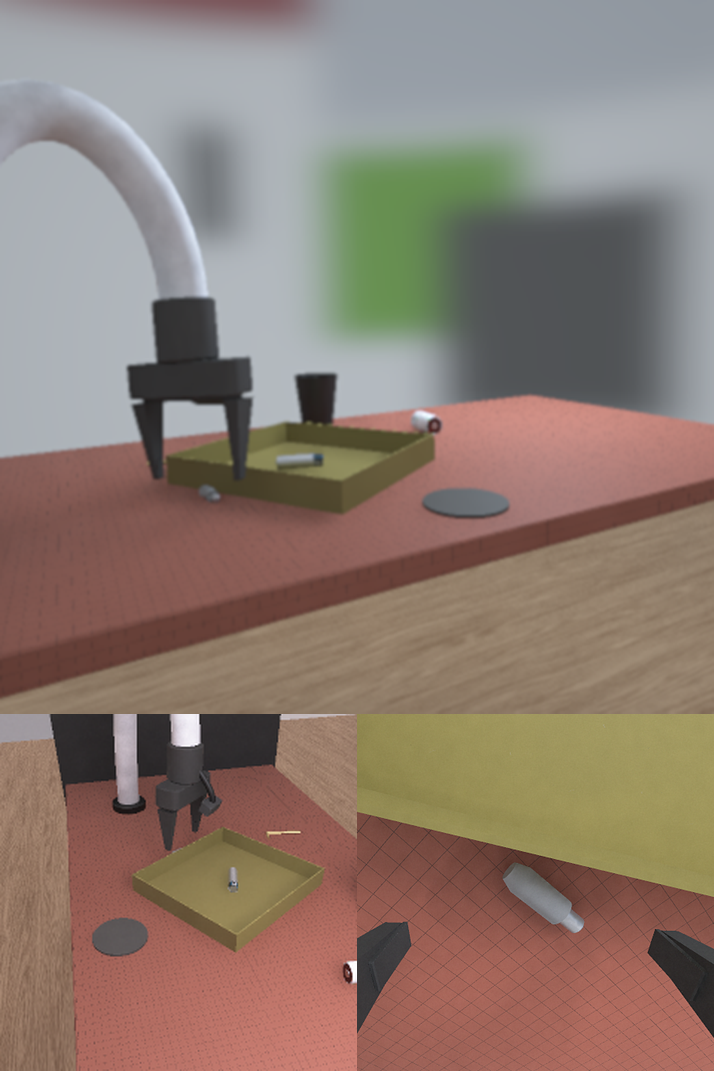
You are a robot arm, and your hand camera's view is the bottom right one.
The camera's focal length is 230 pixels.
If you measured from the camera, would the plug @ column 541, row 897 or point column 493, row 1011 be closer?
The plug @ column 541, row 897.
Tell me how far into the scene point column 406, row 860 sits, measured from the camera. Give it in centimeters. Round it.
10 cm.
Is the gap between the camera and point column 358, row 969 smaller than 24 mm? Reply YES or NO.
NO.
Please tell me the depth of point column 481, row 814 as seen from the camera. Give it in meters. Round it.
0.10 m.
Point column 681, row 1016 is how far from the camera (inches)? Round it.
7 in.
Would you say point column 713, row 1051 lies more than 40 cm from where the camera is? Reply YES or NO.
NO.
